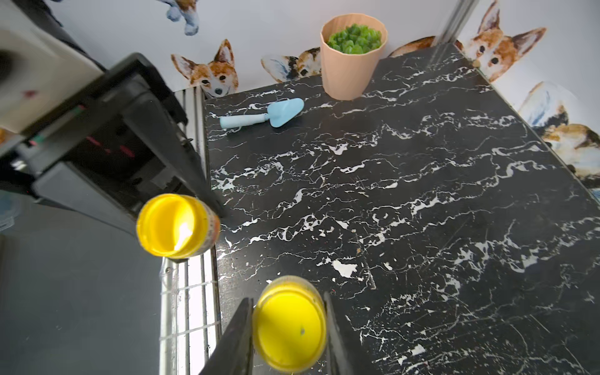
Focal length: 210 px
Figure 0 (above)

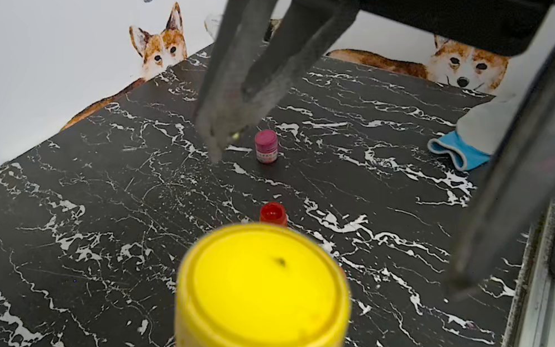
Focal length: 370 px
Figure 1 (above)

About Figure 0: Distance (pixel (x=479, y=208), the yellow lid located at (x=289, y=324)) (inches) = 18.1
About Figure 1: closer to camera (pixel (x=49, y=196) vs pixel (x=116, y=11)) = pixel (x=49, y=196)
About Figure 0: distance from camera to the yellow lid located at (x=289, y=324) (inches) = 3.3
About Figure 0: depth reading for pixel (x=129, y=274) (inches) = 15.0
